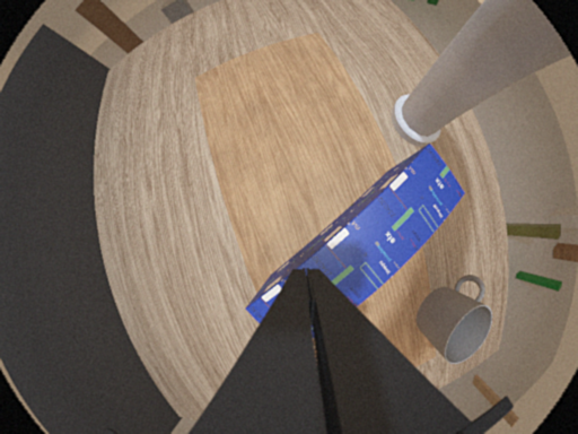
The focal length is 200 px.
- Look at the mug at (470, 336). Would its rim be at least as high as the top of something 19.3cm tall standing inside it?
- No.
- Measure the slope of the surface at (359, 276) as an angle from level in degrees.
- 0 deg.
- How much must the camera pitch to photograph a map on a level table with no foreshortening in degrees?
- 6 deg.
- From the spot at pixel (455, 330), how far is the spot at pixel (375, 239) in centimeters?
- 28.8cm.
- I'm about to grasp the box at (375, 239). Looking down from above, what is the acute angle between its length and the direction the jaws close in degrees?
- 41 deg.
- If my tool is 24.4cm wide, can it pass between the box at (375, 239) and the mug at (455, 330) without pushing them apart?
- No.
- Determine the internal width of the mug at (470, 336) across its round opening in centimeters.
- 9.1cm.
